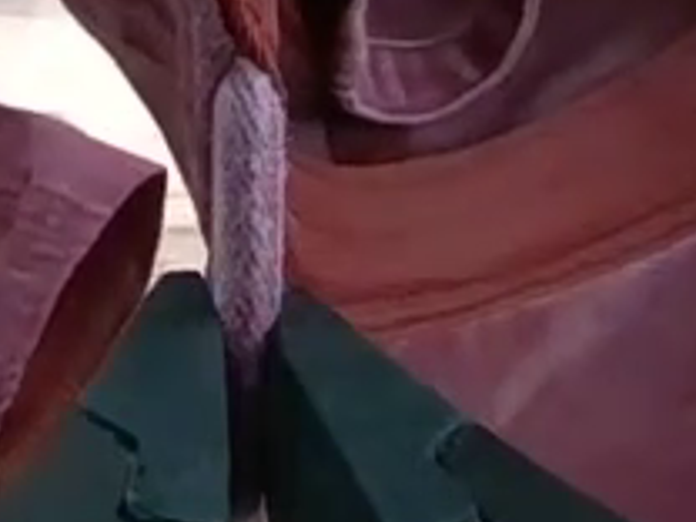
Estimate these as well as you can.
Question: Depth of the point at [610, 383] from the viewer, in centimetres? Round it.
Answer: 19 cm

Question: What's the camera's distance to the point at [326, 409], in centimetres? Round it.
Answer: 8 cm

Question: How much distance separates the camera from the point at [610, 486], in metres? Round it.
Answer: 0.19 m

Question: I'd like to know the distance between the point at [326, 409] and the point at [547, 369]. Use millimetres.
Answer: 113 mm

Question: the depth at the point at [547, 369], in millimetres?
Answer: 187 mm

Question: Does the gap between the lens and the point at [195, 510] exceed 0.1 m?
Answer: no

